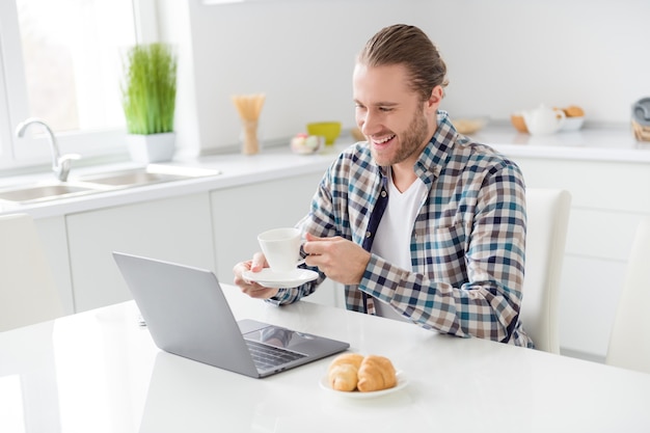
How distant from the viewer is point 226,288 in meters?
2.07

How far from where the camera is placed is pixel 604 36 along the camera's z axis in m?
3.84

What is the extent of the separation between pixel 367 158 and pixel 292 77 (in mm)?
1895

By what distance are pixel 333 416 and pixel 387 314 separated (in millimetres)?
754

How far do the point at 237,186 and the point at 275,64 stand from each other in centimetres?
86

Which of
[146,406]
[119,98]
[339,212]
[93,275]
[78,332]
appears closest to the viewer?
[146,406]

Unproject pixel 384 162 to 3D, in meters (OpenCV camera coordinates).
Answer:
(0.12, -0.11, 1.95)

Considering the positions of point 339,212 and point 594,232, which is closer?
point 339,212

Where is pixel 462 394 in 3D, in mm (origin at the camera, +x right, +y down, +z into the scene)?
(202, 260, 1389)

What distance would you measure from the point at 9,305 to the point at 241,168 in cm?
132

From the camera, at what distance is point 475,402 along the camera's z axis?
1355 mm

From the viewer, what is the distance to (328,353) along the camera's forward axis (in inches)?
62.7

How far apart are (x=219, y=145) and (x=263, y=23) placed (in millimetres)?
527

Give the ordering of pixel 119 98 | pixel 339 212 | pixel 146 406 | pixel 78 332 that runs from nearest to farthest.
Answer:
pixel 146 406
pixel 78 332
pixel 339 212
pixel 119 98

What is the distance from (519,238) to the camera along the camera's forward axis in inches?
68.7

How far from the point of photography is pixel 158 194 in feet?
9.74

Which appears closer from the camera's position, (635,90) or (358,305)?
(358,305)

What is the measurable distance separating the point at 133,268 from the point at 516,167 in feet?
2.50

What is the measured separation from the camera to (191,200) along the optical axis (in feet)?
10.1

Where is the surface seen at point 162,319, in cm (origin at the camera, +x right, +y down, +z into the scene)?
(-28, 18, 163)

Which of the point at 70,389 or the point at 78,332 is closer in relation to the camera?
the point at 70,389

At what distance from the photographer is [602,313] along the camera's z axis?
11.0 ft

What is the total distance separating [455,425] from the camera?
4.19 ft
